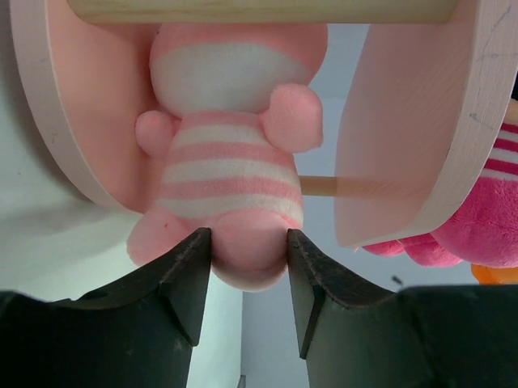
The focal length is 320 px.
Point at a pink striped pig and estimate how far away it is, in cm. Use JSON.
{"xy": [239, 111], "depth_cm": 16.3}
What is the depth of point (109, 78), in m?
0.153
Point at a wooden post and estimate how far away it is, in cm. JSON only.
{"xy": [94, 11], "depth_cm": 12.9}
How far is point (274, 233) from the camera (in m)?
0.143
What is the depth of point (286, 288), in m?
0.823
